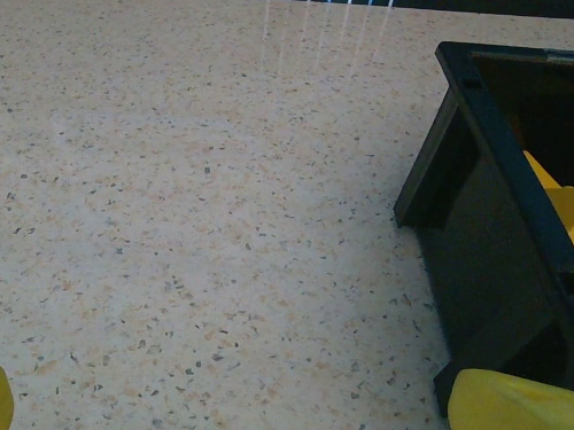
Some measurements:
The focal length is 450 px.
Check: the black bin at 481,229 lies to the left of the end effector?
Nope
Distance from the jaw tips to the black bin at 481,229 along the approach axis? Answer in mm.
74 millimetres
